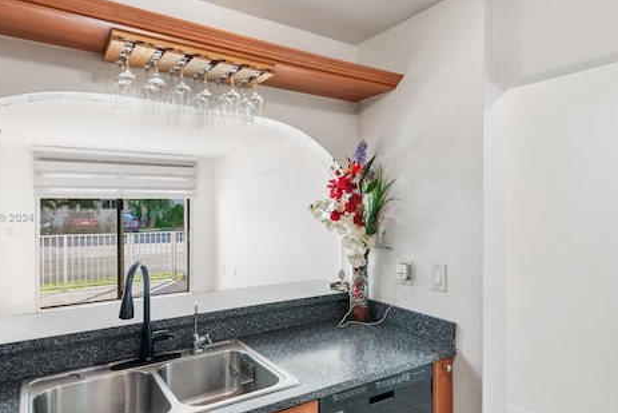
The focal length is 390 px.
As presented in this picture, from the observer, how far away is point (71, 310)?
1766mm

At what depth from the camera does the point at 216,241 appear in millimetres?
6452

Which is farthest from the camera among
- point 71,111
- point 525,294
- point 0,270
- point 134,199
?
point 134,199

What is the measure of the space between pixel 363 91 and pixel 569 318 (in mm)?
1827

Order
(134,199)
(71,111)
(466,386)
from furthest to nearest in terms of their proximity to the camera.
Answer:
(134,199), (71,111), (466,386)

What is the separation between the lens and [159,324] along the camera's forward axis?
62.2 inches

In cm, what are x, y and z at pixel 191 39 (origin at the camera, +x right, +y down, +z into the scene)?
(-41, -58, 137)

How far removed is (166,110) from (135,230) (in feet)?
15.6

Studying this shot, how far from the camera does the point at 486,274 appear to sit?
1.63m

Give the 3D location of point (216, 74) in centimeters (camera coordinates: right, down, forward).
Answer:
(-37, -53, 157)

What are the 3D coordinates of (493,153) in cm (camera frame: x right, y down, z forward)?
(76, -22, 169)

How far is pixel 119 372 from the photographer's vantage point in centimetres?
140

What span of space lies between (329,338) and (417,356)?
397 mm

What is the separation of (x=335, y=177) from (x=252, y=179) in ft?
10.7

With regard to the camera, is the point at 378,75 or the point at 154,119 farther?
the point at 154,119

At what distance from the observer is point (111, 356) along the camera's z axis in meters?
1.47

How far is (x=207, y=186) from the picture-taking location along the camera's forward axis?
643cm

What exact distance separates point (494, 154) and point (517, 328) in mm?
1540

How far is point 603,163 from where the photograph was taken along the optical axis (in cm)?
230

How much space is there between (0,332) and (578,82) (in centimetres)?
317

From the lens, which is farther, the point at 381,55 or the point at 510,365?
the point at 510,365

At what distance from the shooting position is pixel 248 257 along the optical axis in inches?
214

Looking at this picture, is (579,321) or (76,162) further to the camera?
(76,162)
